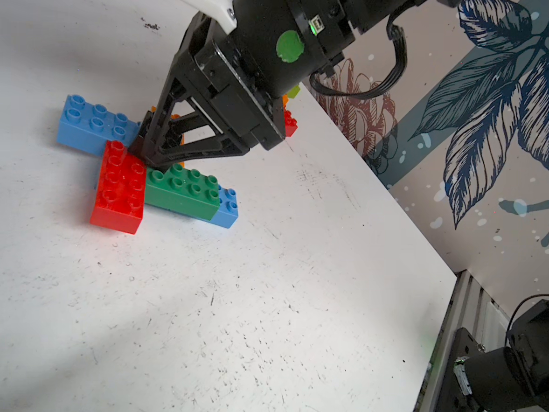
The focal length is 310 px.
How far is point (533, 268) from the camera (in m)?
0.574
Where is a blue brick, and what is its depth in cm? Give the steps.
Position in the image: (92, 126)
Endpoints: (89, 152), (105, 107)
Size in the image = √((105 − 89)² + (152 − 107)²) = 48 px
Physical size ≈ 3.7 cm
Distance = focal length × physical size ÷ size in the image = 310 × 3.7 ÷ 48 = 23.9 cm
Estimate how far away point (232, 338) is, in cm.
25.8
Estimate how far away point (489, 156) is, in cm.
55.9
